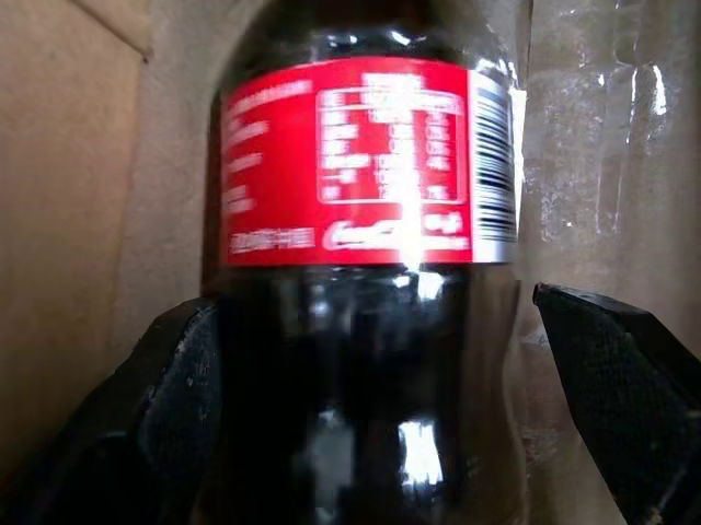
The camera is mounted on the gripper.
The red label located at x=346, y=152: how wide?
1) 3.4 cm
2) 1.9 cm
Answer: 1)
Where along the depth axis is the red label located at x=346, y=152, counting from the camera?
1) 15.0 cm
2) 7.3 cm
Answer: 2)
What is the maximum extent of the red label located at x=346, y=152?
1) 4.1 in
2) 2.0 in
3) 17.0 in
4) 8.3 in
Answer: 2)
